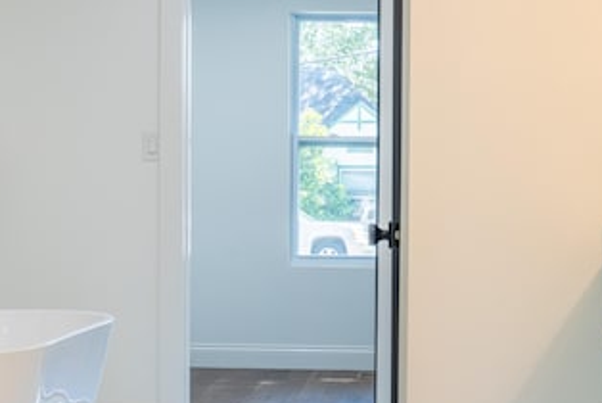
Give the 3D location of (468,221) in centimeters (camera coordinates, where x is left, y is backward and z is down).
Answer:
(-36, -197, 4)

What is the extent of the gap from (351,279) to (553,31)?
345cm

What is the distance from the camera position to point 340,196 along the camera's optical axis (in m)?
5.40

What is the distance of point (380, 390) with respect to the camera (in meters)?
3.72

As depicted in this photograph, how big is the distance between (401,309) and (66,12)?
7.86ft

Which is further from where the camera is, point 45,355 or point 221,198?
point 221,198

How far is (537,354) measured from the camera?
195 cm

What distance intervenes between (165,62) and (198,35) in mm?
1618

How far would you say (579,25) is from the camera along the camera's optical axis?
1942 mm

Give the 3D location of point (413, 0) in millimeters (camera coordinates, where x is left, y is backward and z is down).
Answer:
(-242, -1974, -431)

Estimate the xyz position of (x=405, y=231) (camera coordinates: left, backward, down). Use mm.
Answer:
(-229, -2004, 65)

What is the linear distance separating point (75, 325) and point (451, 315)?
1.85 metres

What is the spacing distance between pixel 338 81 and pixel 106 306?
7.02 ft

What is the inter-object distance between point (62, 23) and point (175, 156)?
2.36 feet

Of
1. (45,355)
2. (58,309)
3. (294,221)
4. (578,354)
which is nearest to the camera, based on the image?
(578,354)

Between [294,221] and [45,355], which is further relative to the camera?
[294,221]

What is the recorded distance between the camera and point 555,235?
195 cm

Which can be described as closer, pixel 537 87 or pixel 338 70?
pixel 537 87

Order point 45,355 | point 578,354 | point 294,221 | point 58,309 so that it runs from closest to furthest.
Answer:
point 578,354 < point 45,355 < point 58,309 < point 294,221

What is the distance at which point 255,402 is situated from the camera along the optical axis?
4533mm

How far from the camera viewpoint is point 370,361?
523 cm

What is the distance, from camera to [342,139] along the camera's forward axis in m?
5.37

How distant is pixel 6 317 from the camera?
11.4 ft
